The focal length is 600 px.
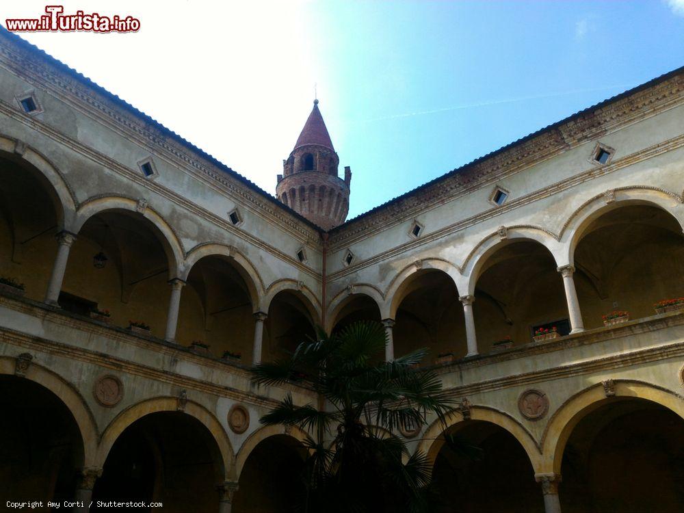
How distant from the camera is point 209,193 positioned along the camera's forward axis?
46.6ft

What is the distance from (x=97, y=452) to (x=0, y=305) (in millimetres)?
2849

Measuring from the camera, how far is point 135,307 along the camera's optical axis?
14.8 meters

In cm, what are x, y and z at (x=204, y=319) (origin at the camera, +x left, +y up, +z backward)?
(370, -169, -1630)

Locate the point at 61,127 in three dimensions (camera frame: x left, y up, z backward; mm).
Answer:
(5301, 2440, -11430)

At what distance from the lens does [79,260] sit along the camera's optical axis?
13.9 m

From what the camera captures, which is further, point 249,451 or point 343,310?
point 343,310

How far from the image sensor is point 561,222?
40.7 ft

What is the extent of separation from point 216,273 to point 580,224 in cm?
908

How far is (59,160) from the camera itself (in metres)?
11.2

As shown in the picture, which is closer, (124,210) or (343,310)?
(124,210)

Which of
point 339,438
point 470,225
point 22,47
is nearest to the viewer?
point 339,438

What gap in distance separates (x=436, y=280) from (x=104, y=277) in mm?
8124

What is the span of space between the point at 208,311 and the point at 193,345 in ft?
12.9

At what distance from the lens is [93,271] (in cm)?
1413

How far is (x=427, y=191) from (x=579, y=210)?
3972 millimetres

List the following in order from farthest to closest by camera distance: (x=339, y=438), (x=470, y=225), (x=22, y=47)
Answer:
1. (x=470, y=225)
2. (x=22, y=47)
3. (x=339, y=438)

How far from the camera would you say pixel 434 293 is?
16625 millimetres

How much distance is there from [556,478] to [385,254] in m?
6.80

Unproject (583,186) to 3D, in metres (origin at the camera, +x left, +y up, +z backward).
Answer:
(-4.95, 1.44, -12.39)

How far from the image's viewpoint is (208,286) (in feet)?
52.8

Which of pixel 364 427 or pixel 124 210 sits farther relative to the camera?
pixel 124 210

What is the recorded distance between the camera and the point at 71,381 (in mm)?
9883
